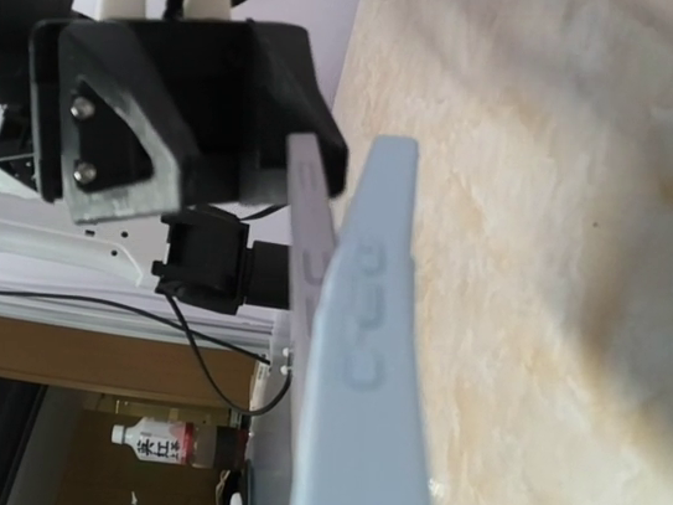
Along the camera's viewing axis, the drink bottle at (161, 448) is 100.9 centimeters out.
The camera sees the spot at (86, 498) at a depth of 541.5 centimeters.
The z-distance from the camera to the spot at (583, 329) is 17.4 centimeters.
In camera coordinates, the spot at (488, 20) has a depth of 27.7 centimeters.
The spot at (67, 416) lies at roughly 609.9 centimeters from the camera.
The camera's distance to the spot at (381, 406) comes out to 6.1 centimeters.
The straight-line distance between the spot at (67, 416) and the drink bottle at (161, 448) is 582.0 centimeters.
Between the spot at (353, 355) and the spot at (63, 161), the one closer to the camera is the spot at (353, 355).
